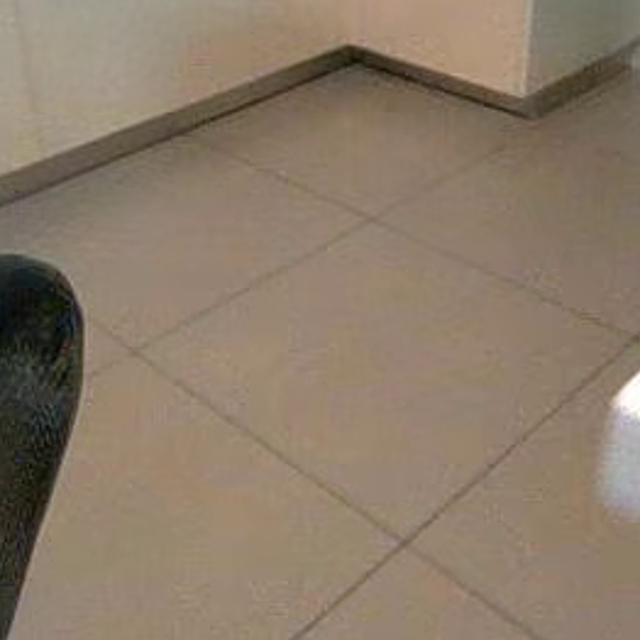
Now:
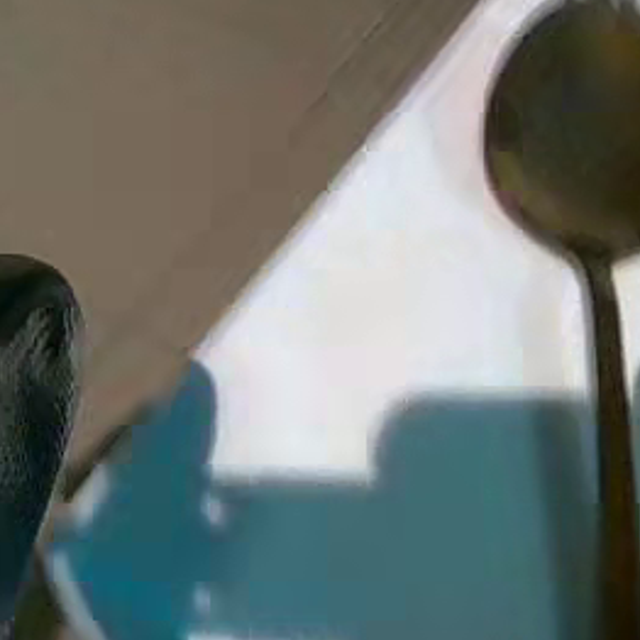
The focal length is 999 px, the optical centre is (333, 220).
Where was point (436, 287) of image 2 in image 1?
out of view
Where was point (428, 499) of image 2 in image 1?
out of view
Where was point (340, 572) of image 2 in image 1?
out of view
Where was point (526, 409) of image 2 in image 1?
out of view
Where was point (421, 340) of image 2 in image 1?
out of view
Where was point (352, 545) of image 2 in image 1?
out of view
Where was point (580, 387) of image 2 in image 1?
out of view
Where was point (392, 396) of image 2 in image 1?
out of view
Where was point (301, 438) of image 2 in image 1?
out of view
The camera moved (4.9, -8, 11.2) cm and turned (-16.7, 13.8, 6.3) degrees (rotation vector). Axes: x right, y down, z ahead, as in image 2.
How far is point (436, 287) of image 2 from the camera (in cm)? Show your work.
Match in image 1: out of view, so can't triangulate
Depth ≈ 17.6 cm
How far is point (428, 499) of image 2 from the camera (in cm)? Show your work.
Match in image 1: out of view, so can't triangulate
Depth ≈ 14.8 cm
